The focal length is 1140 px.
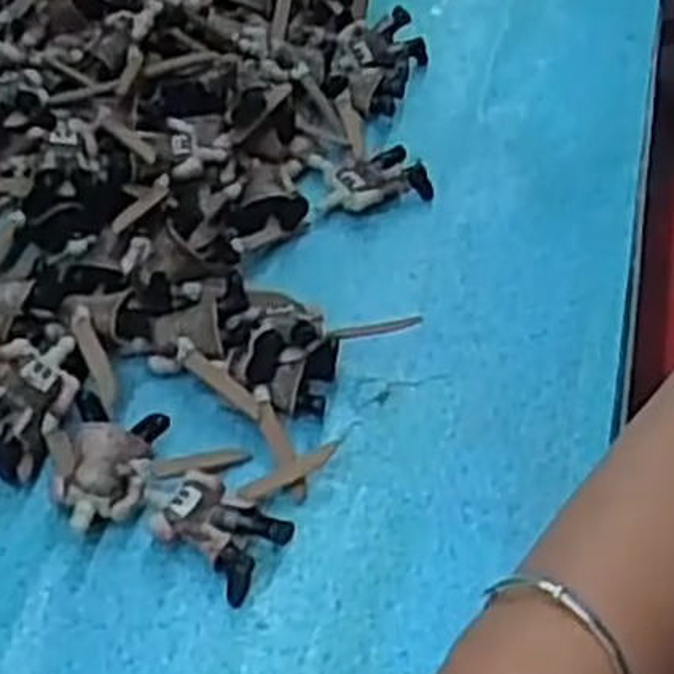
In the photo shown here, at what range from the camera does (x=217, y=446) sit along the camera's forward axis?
0.496 metres

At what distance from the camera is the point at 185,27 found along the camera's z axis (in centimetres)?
63.4

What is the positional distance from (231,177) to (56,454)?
0.606 ft

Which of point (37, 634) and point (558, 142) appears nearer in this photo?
point (37, 634)

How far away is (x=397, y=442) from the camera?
498 mm

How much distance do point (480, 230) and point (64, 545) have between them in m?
0.267

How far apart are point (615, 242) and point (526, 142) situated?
9.3cm

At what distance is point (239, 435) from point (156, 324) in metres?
0.064

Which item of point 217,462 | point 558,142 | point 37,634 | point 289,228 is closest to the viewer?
point 37,634

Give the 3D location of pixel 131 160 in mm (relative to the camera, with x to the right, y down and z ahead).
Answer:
(-102, -88, 568)

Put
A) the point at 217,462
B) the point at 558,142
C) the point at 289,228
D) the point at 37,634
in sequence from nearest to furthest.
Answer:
the point at 37,634, the point at 217,462, the point at 289,228, the point at 558,142

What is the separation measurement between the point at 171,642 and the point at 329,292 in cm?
19.7

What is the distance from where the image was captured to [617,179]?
0.623 m

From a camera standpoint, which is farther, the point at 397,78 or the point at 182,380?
the point at 397,78

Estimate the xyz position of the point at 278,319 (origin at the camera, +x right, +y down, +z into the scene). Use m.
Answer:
(-0.026, -0.008, 0.511)

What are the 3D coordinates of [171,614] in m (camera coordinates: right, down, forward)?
(-0.062, 0.104, 0.440)

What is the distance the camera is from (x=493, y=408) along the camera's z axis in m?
0.514

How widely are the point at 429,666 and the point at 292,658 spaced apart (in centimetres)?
5.1

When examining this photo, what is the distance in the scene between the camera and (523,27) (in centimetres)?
73.4

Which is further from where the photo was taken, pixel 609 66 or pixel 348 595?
pixel 609 66

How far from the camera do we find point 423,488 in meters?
0.483

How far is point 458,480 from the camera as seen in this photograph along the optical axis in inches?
19.15

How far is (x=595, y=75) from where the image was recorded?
69.5cm
